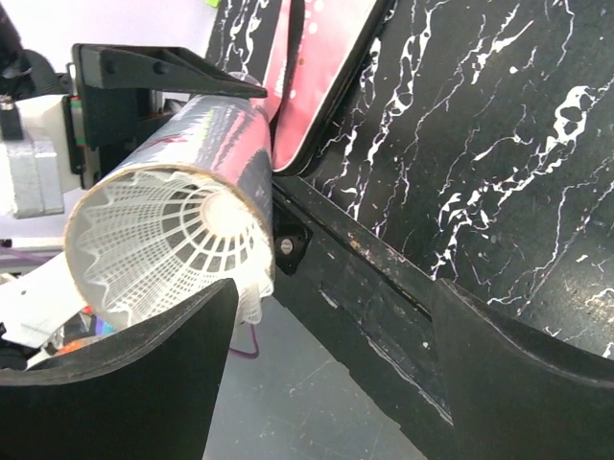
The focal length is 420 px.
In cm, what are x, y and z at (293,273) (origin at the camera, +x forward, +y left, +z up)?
(53.4, 1.7, -5.6)

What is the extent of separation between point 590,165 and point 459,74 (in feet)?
0.46

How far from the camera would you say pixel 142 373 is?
81mm

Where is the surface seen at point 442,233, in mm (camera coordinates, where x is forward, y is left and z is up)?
(384, -129, -3)

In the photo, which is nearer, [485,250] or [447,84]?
[485,250]

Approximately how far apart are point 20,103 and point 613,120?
385 millimetres

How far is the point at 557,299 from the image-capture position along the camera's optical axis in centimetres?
31.3

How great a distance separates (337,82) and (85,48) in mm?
271

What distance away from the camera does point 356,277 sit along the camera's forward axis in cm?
46.6

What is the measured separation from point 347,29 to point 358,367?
370 mm

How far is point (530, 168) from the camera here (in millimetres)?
327

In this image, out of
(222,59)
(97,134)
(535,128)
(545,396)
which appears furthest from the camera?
(222,59)

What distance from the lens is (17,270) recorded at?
69.5 centimetres

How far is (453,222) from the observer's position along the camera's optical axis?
37.6 cm

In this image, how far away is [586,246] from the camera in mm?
298

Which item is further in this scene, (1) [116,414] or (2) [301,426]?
(2) [301,426]

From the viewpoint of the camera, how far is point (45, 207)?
234mm

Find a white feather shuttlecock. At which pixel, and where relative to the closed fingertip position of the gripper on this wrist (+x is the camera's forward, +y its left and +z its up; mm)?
[176, 245], offset (10, 58, 16)
